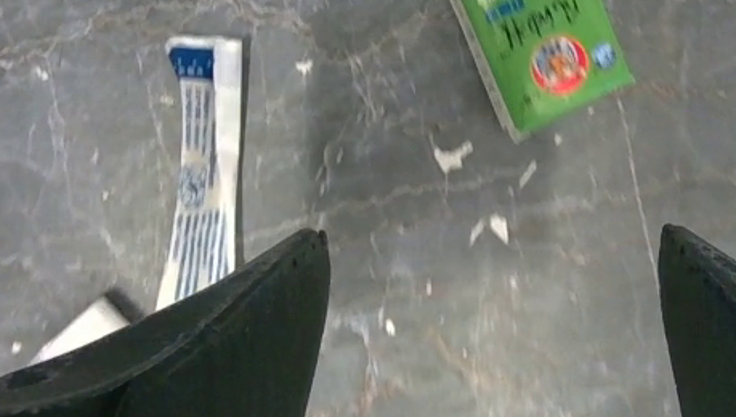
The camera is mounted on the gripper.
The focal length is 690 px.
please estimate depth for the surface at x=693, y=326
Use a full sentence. The depth of the surface at x=693, y=326 is 4.5 inches.
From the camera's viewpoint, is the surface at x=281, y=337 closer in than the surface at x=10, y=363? yes
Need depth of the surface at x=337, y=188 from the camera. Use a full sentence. In camera coordinates, the surface at x=337, y=188 has a depth of 7.7 inches.
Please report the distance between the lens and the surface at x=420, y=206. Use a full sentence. The surface at x=420, y=206 lies at roughly 7.7 inches from the camera.
